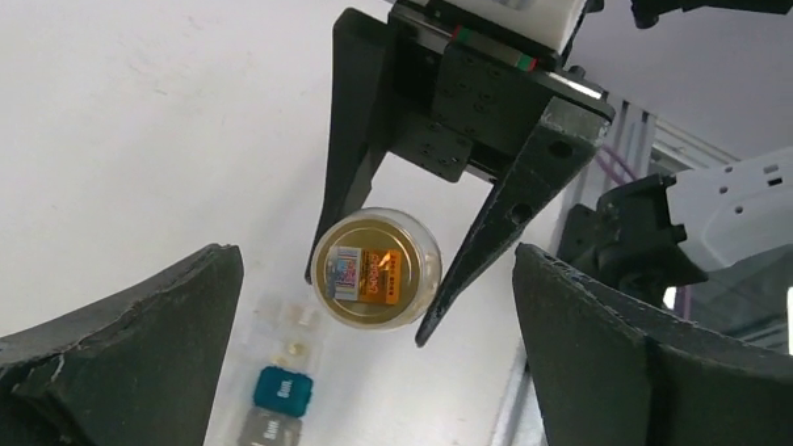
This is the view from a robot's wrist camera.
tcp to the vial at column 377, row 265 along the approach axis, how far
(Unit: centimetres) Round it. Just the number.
1
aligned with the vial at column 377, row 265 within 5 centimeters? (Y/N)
Y
